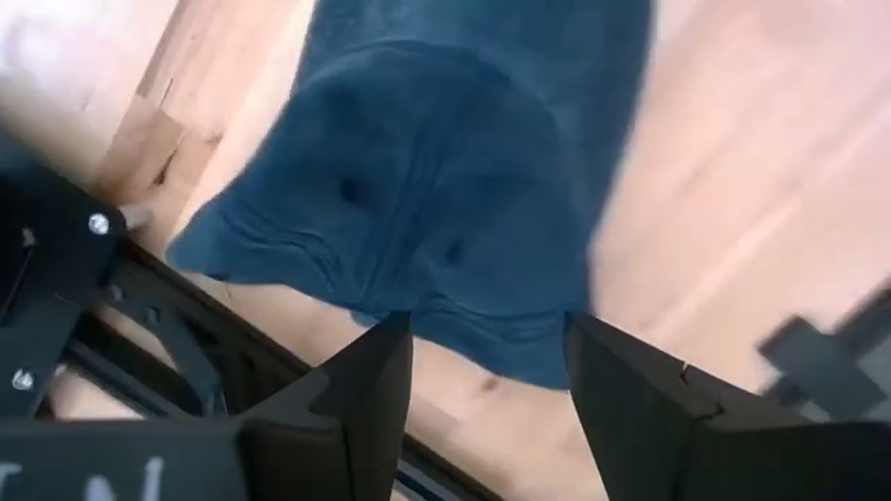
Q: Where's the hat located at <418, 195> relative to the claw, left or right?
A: left
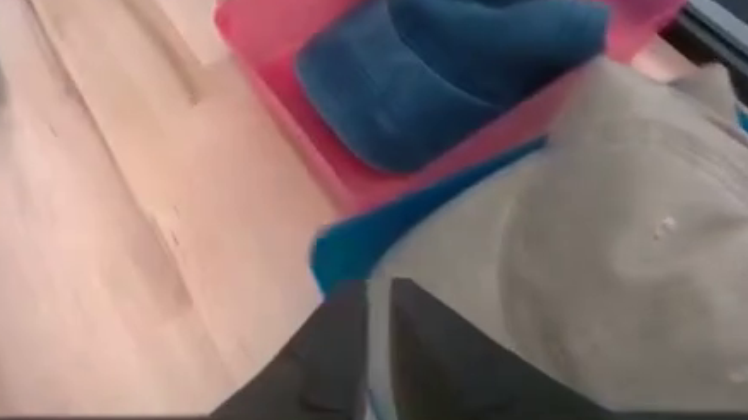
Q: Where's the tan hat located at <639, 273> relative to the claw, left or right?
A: right
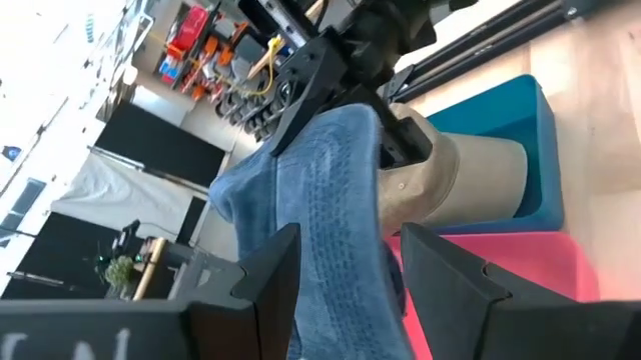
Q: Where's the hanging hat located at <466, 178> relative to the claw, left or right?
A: right
